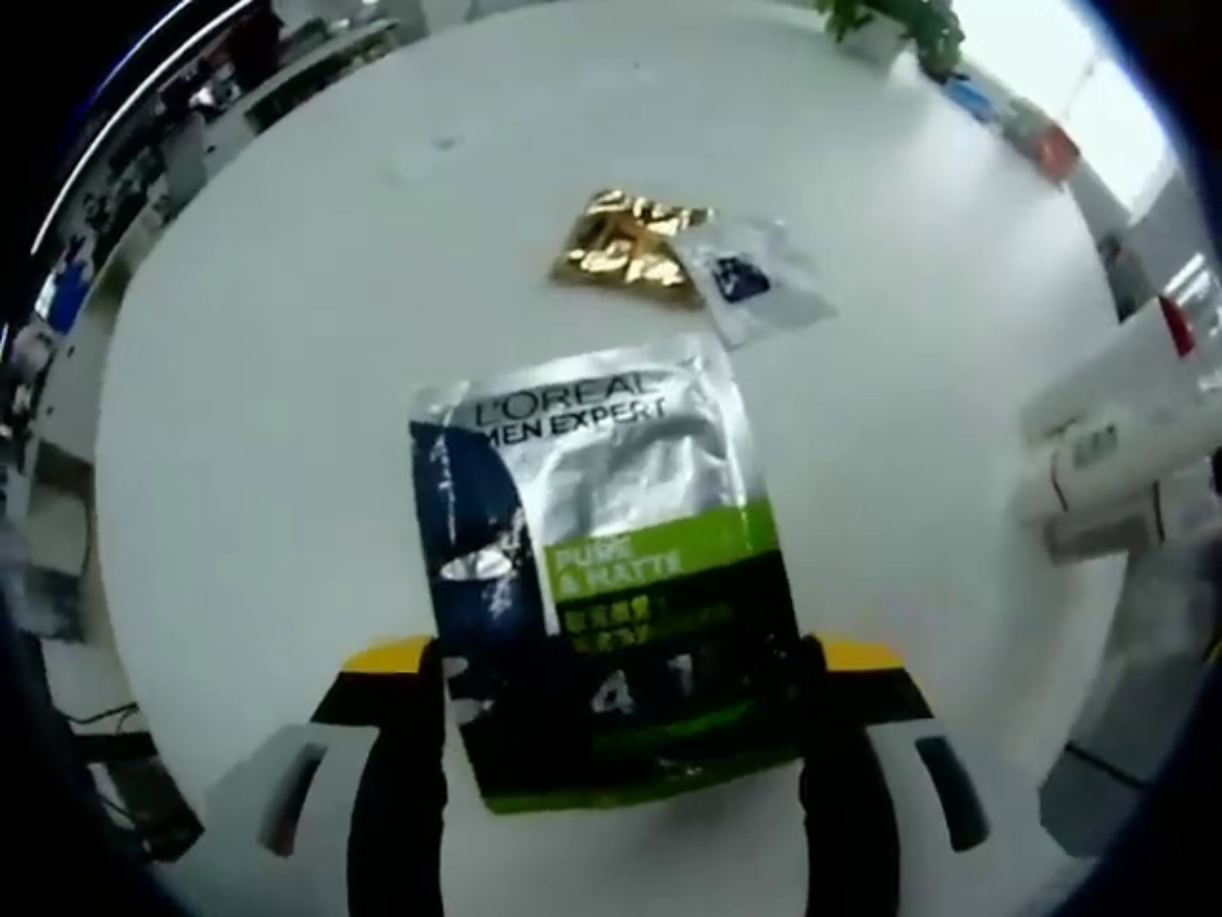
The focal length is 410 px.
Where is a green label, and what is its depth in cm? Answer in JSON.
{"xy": [722, 535], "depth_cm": 12.6}
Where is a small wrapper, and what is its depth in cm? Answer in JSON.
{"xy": [617, 247], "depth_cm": 16.1}
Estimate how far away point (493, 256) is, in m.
0.162
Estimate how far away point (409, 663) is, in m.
0.080
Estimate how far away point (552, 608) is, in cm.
11.8
